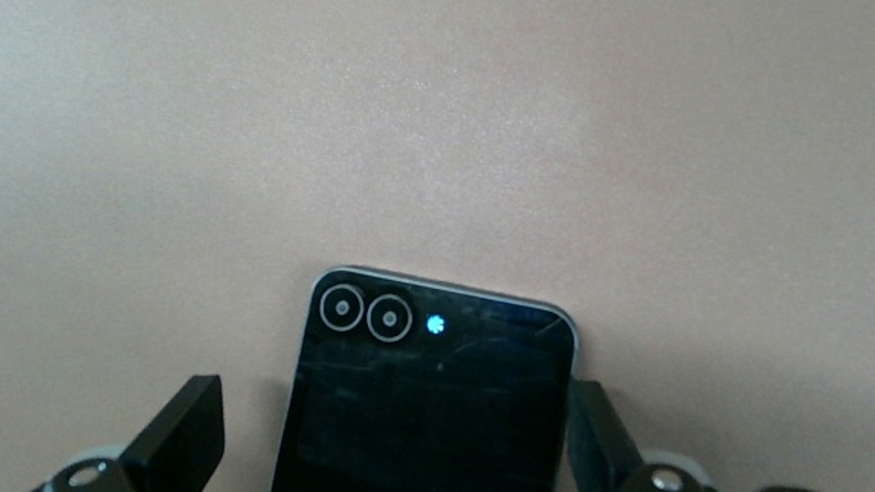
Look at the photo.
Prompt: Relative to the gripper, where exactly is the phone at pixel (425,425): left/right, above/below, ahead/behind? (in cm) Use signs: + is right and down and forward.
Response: 0.7, 0.7, -0.4

